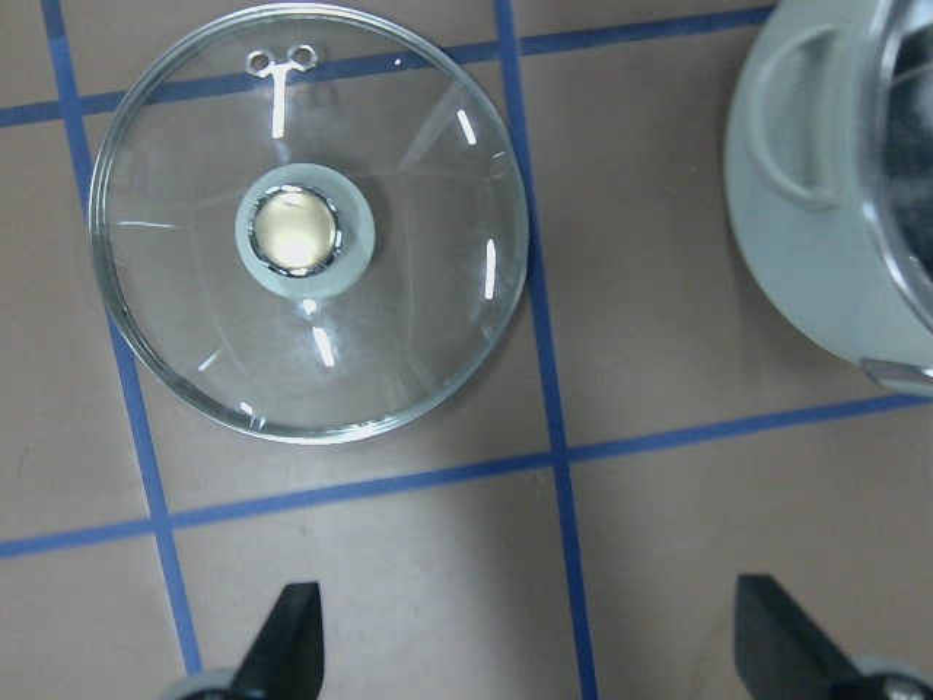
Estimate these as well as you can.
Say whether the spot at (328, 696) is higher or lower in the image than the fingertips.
lower
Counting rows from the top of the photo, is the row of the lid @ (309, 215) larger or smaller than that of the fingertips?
smaller
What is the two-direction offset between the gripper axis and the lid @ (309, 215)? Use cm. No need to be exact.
left: 9 centimeters, up: 11 centimeters
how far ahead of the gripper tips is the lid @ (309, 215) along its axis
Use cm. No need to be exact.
about 17 centimeters
